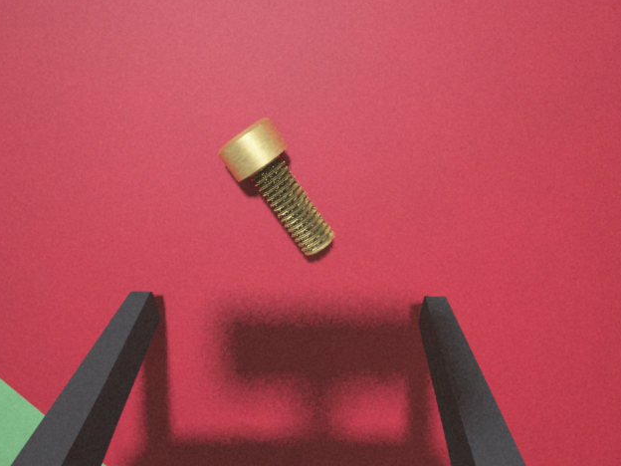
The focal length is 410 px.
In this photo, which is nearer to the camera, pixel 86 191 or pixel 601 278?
pixel 86 191

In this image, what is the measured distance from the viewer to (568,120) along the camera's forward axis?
13.9cm

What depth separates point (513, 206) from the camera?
0.145 meters

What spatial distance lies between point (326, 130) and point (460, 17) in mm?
53

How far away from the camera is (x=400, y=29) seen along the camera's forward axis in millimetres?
127

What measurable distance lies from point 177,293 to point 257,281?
0.090 ft

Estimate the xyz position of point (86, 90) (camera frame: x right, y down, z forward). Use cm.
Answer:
(-6.7, -4.3, 12.4)

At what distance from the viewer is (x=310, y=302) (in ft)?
0.482

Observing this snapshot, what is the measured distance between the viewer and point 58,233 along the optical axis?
13.4 cm

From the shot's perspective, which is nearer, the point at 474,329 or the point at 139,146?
the point at 139,146

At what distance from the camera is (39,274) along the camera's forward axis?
5.37 inches

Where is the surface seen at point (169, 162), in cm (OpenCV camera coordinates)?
(-4.5, -2.2, 13.1)

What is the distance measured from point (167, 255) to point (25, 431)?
120.5 centimetres

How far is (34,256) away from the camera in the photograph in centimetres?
13.5

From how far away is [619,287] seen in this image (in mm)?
156

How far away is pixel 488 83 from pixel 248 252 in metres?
0.096
